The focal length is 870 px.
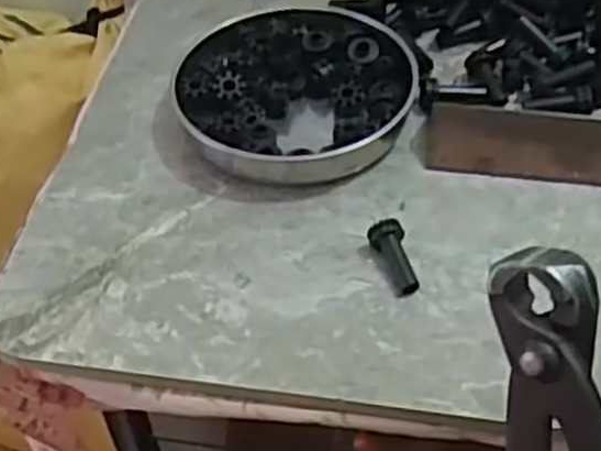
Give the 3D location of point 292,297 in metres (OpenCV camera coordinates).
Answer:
(-0.004, 0.035, 0.426)

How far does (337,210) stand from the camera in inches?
18.32

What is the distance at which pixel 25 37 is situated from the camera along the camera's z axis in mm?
943

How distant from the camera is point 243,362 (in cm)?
40.1

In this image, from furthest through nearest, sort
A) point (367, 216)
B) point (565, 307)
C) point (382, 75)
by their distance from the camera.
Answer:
point (382, 75), point (367, 216), point (565, 307)

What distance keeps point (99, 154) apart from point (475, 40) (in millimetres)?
243

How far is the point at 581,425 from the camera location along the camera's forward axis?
0.708ft

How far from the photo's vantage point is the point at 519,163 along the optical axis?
47.1 cm

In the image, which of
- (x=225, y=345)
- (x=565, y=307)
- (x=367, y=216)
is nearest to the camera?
(x=565, y=307)

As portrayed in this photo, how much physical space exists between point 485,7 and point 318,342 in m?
0.266

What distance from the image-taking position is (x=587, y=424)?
0.705 ft

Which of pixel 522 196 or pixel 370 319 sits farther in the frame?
pixel 522 196

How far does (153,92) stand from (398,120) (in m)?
0.160

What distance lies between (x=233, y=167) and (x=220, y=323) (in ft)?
0.343

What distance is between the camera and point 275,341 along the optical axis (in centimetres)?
40.9

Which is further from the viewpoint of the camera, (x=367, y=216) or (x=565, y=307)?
(x=367, y=216)

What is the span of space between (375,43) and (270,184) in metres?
0.114

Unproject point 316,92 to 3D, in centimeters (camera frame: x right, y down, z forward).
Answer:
(1.0, -8.0, 52.6)

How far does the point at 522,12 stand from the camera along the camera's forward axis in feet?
1.757

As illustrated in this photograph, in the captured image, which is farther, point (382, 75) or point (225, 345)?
point (382, 75)

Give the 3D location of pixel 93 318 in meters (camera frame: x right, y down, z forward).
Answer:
(-0.101, 0.045, 0.423)

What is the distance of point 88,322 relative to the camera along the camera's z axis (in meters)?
0.421

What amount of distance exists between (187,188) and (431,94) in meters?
0.153
